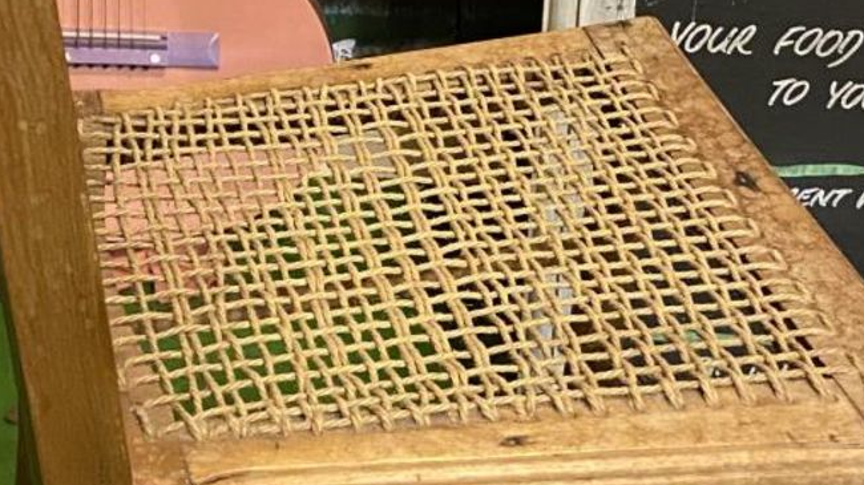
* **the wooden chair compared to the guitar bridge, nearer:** The wooden chair.
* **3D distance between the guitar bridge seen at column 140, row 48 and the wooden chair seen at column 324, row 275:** 0.74 m.
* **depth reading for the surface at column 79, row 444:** 1.07 m.
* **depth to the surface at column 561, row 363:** 1.22 m.
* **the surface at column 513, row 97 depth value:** 1.41 m.
